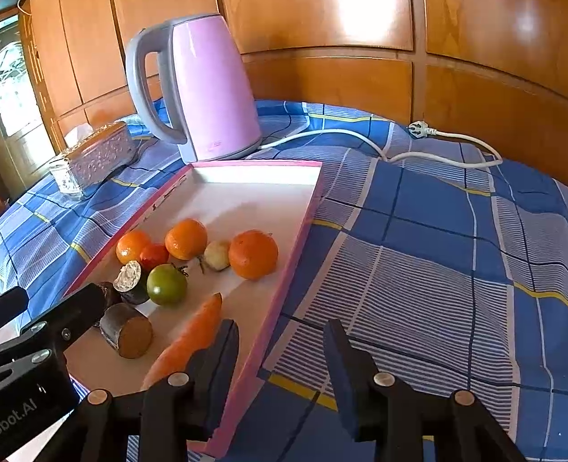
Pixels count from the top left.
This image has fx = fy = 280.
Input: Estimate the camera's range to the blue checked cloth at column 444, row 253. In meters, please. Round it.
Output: From the viewpoint of this photo, the blue checked cloth at column 444, row 253 is 0.23m away.
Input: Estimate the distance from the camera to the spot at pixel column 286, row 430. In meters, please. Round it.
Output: Judging by eye, the spot at pixel column 286, row 430 is 0.13m from the camera.
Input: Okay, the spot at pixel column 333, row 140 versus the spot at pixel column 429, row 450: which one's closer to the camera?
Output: The spot at pixel column 333, row 140 and the spot at pixel column 429, row 450 differ in depth, and the closer of them is the spot at pixel column 429, row 450.
